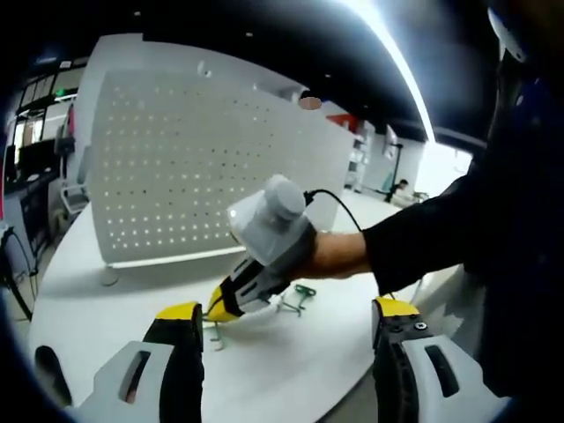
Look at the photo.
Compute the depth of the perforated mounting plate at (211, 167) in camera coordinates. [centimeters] 33.4
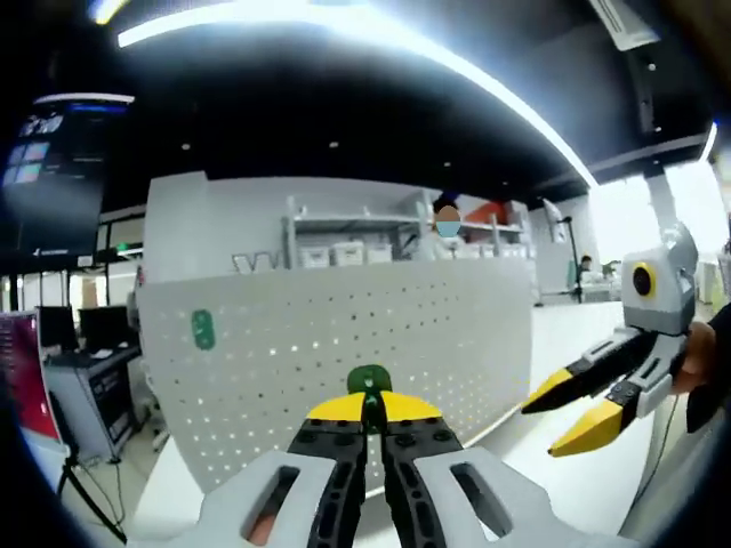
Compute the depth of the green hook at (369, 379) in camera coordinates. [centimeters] 12.5
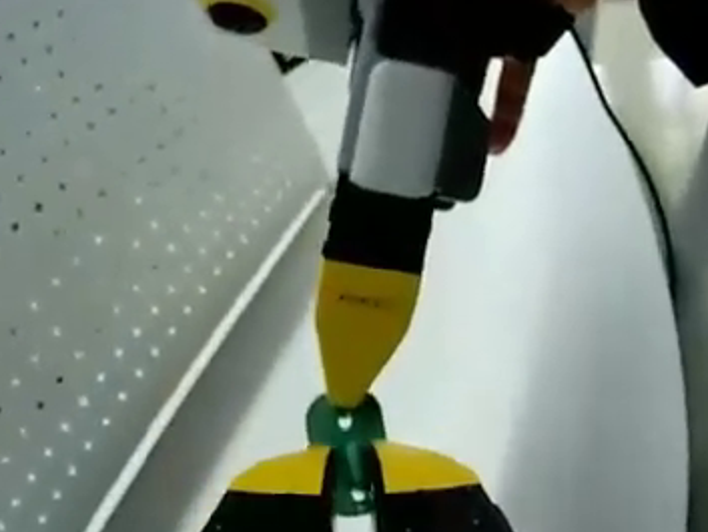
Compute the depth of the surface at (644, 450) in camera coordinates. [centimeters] 16.6
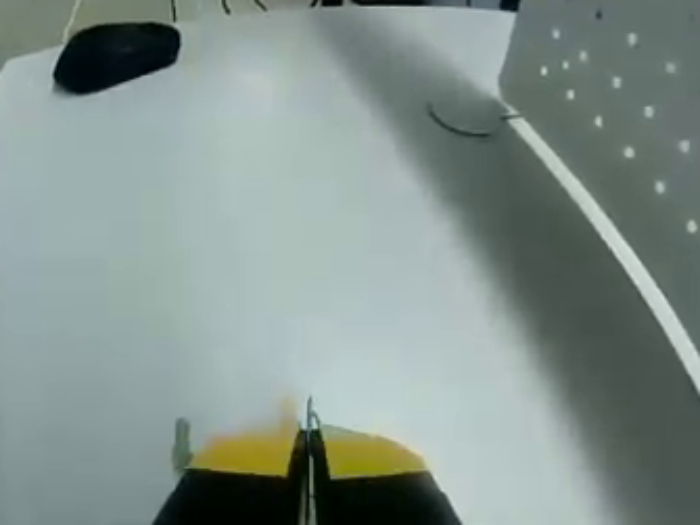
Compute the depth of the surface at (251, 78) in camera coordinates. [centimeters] 28.1
